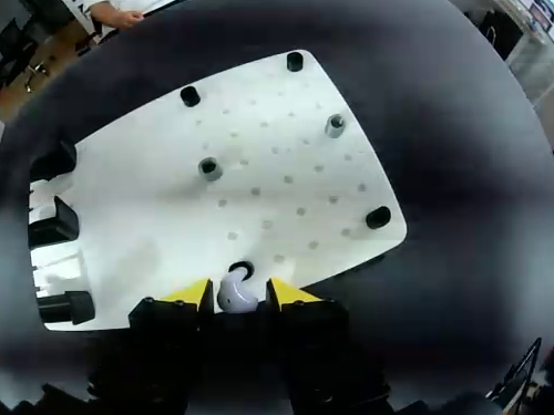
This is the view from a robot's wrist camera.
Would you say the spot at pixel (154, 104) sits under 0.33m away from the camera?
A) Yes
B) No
A)

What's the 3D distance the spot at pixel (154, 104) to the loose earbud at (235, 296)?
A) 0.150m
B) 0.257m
A)

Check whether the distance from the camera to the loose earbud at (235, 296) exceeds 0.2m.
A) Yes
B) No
B)

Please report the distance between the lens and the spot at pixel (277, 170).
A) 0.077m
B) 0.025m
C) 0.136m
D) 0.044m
C)

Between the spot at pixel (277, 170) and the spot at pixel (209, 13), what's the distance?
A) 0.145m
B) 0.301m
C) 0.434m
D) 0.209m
D)

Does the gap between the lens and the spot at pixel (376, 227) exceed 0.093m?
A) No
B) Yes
B)

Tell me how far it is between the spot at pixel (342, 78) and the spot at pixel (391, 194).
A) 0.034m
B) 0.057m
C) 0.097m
C)

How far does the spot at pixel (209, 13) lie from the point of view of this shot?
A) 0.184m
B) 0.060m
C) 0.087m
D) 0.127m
A)

